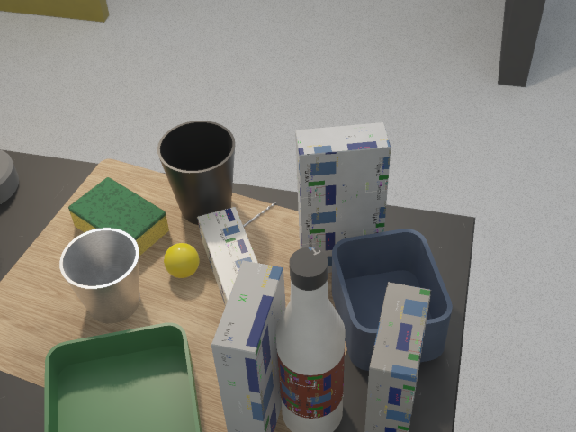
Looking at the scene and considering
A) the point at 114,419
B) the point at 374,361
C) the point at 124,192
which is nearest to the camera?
the point at 374,361

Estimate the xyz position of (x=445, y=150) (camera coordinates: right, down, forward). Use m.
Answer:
(0.404, -0.167, 2.025)

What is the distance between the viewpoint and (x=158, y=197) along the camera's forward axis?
0.99 meters

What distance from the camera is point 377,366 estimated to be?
61.6 centimetres

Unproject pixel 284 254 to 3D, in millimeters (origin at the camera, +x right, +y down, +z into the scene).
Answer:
(-4, 45, 924)

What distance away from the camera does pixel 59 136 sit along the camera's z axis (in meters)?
2.12

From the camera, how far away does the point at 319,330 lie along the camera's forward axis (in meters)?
0.65

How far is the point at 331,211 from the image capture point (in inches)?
32.59

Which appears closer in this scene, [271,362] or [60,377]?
[271,362]

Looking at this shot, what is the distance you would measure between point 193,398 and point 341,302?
18.0 cm

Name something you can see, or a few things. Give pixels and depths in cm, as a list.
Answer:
- bottle (310, 348): 65.8 cm

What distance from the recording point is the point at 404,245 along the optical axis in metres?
0.87

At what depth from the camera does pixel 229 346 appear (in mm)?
629

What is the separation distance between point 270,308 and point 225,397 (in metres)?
0.10

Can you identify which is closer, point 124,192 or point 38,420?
point 38,420

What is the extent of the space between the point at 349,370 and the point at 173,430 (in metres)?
0.19

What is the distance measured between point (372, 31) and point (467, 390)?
123.8 cm

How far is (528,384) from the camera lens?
5.111ft
